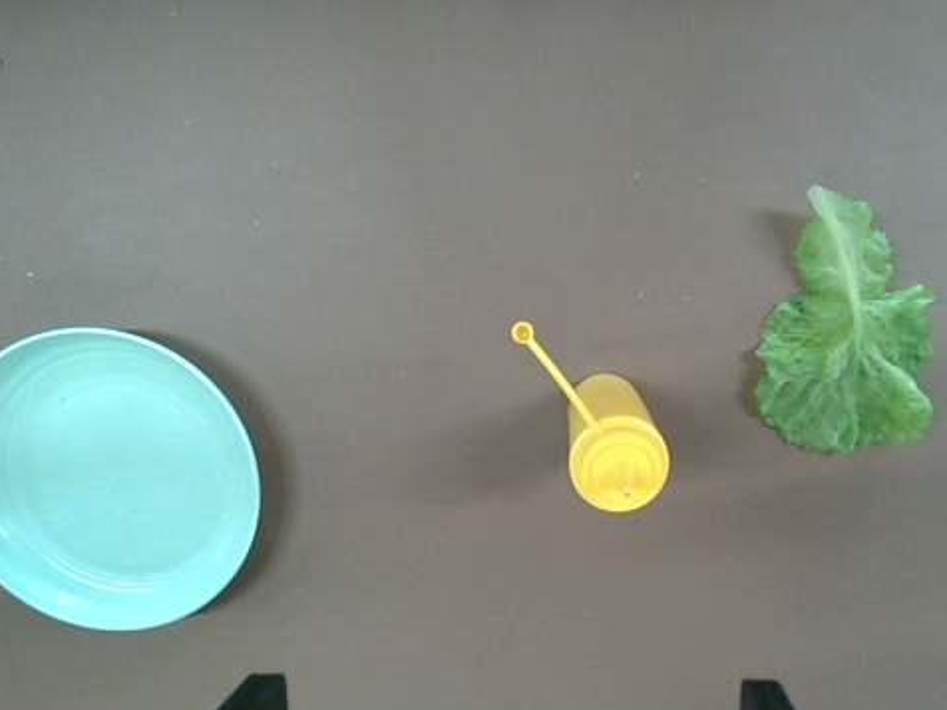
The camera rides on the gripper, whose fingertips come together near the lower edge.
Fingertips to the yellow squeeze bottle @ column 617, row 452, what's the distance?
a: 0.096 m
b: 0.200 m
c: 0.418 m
b

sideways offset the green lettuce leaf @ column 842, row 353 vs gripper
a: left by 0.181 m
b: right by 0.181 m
b

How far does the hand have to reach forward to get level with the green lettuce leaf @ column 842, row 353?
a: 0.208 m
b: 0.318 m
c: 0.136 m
b

